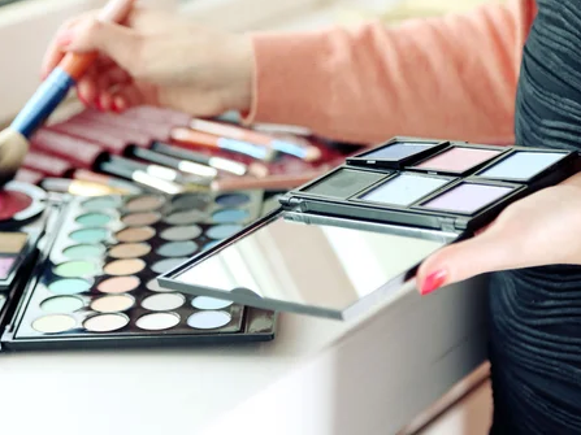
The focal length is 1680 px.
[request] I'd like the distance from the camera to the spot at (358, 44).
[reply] About 39.1 inches
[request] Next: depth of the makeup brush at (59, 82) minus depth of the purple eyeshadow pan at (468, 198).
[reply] About 7.6 inches
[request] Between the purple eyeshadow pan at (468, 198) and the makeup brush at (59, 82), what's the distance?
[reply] About 11.3 inches
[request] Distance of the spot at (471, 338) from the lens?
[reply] About 37.6 inches
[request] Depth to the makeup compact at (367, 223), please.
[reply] About 29.5 inches
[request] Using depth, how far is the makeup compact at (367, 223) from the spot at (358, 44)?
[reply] About 10.4 inches
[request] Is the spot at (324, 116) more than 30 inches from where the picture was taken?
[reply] Yes
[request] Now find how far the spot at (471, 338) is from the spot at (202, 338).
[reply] About 8.7 inches
